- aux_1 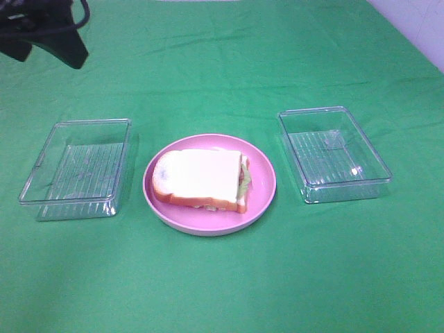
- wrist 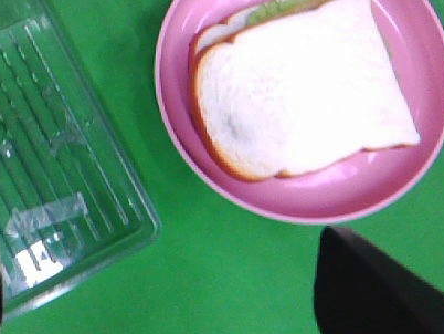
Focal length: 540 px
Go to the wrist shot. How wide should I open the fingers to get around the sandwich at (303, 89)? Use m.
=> 0.133
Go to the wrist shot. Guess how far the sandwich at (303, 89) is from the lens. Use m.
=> 0.356
